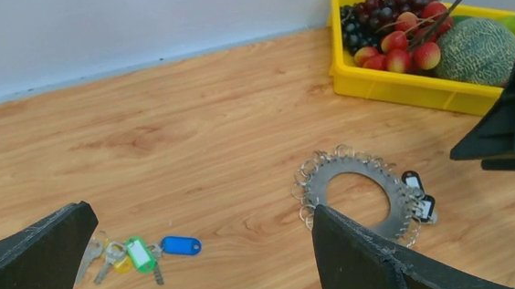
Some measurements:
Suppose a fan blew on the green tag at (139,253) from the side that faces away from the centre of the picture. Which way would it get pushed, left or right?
right

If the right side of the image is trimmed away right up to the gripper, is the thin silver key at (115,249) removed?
no

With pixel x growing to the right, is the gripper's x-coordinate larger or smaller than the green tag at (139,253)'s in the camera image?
larger

